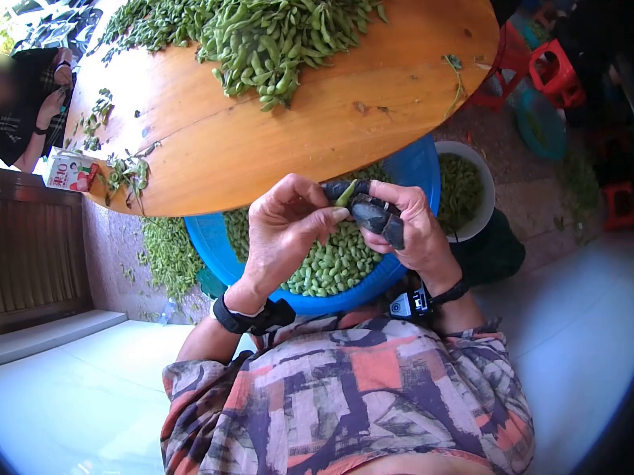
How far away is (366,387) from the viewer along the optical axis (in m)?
0.222

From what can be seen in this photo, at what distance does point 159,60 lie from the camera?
0.917ft

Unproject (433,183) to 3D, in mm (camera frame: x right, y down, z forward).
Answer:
(169, -75, 315)

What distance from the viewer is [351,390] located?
224mm

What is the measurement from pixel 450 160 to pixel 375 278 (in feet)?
1.932

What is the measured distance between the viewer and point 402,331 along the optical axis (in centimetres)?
27.4

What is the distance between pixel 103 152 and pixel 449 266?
22.59 inches

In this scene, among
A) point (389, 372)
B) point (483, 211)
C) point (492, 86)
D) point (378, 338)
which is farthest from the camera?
point (492, 86)

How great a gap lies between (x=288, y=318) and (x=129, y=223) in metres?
1.319

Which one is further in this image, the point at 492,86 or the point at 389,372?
the point at 492,86

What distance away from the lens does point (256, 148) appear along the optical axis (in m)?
0.279

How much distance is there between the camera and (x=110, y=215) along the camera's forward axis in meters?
1.133

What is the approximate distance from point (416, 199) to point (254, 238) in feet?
0.539

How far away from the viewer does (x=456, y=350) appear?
261mm

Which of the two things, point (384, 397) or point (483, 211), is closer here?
point (384, 397)

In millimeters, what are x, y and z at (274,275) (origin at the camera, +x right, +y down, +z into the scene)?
(-41, 38, 236)

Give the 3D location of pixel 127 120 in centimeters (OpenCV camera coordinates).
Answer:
(-32.5, -20.2, 28.8)

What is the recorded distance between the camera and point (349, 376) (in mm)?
241

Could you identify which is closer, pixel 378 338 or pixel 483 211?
pixel 378 338

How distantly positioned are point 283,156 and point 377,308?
25.0 centimetres

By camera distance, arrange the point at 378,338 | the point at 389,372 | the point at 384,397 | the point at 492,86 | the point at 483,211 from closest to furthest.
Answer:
the point at 384,397
the point at 389,372
the point at 378,338
the point at 483,211
the point at 492,86

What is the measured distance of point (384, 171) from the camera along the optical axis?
0.444 meters

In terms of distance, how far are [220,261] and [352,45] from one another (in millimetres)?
390
